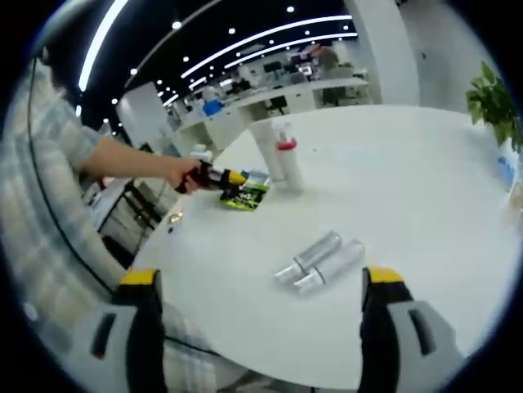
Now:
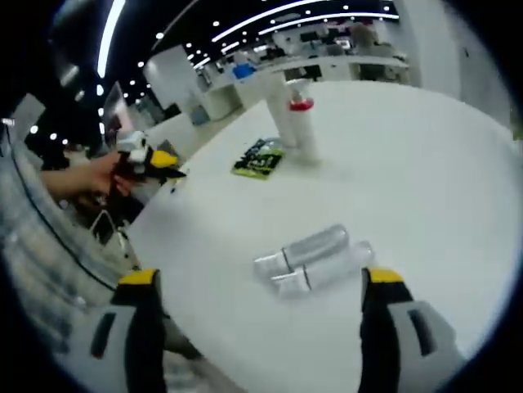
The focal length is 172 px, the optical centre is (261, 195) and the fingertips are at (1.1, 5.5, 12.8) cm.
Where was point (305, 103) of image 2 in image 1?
[290, 143]
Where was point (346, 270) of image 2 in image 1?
[347, 263]
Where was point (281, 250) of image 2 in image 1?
[294, 260]
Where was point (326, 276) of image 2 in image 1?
[333, 270]
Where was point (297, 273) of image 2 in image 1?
[312, 275]
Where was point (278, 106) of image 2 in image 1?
[267, 147]
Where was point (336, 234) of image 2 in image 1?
[332, 240]
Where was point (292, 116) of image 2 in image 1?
[281, 155]
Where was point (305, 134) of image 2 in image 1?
[292, 169]
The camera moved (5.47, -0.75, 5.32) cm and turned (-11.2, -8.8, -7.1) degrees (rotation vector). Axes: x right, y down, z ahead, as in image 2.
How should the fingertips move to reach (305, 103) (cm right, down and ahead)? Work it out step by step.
Match in image 1: (290, 143)
Lens distortion: too large to triangulate
Depth ≈ 24.2 cm
Right of the camera ≈ 7.0 cm
Down from the camera ≈ -14.8 cm
From the fingertips = (right, down, depth) - fingertips = (7.0, -14.8, 24.2) - (1.1, 5.5, 12.8) = (5.9, -20.3, 11.4) cm
Between the fingers? no
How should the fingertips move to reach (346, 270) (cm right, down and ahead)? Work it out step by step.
Match in image 1: (347, 263)
Lens distortion: too large to triangulate
Depth ≈ 16.1 cm
Right of the camera ≈ 9.5 cm
Down from the camera ≈ 8.4 cm
From the fingertips = (right, down, depth) - fingertips = (9.5, 8.4, 16.1) - (1.1, 5.5, 12.8) = (8.4, 2.9, 3.3) cm
Between the fingers? no
